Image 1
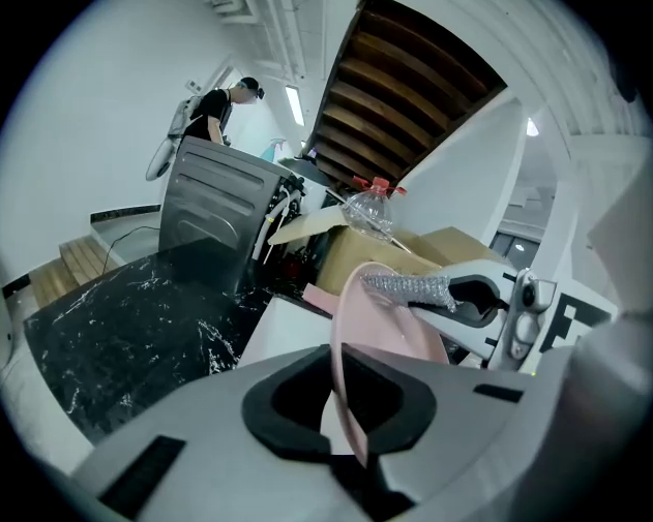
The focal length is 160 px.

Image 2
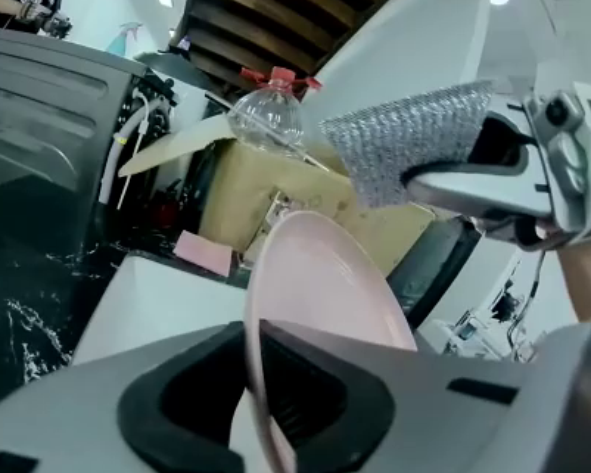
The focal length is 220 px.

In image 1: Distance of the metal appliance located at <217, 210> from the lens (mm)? 525
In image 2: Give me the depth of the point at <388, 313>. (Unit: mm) 217
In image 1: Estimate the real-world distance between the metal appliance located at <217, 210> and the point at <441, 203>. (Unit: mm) 1520
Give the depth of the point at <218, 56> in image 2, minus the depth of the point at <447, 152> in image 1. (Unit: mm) 387
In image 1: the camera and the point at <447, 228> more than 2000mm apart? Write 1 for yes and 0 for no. 0
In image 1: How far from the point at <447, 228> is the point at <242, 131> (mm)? 3027
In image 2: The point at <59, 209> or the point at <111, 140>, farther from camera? point at <111, 140>
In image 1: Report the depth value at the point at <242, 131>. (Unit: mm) 1928
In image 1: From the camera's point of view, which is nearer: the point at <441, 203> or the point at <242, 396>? point at <242, 396>
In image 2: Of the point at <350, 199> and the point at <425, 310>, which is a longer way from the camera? point at <425, 310>
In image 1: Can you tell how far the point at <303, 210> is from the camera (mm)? 1228
